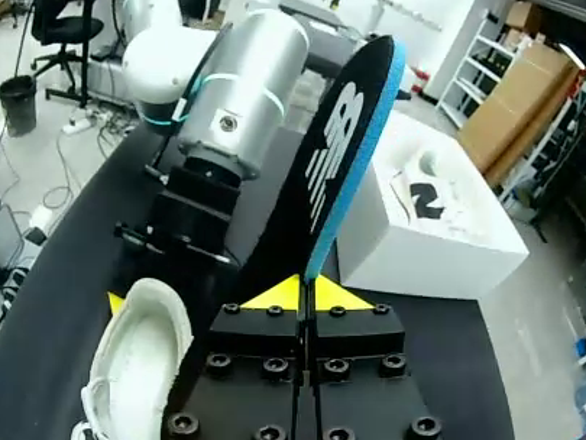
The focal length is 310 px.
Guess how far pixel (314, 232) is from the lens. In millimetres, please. Pixel (314, 232) sits about 111 millimetres away.
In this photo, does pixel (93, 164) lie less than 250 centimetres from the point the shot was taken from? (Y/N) Y
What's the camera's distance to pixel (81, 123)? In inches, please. Maybe 57.4 inches.
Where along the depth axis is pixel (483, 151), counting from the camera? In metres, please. 2.817 metres from the camera.
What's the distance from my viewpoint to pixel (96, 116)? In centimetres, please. Its depth is about 153.5 centimetres.
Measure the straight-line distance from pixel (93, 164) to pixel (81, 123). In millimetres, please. That's roughly 377 millimetres.
